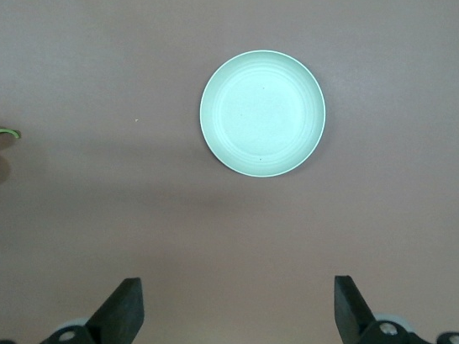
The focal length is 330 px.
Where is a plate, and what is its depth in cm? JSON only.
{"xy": [262, 104], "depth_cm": 59.7}
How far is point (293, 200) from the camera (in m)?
0.629
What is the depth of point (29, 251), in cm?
65.7
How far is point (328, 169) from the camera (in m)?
0.618
